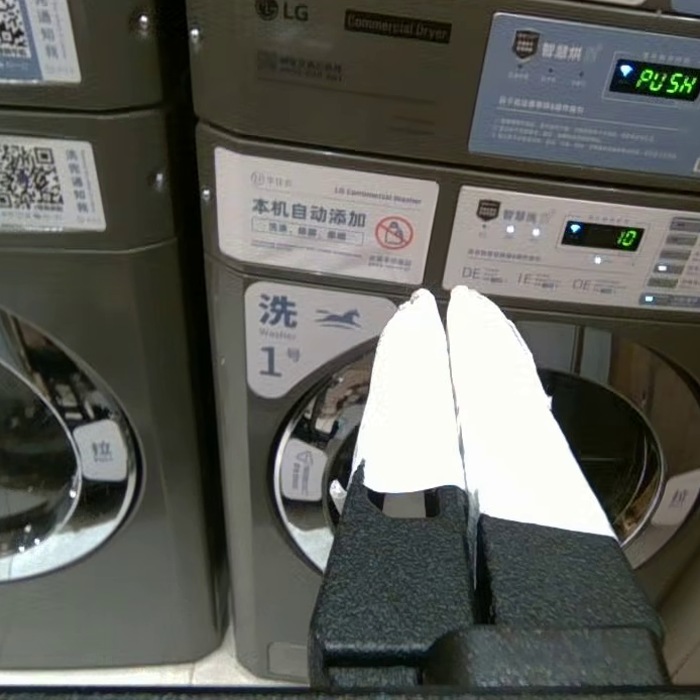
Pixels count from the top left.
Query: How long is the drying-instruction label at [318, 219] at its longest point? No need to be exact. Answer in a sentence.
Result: The span of the drying-instruction label at [318, 219] along its longest direction is 189 mm.
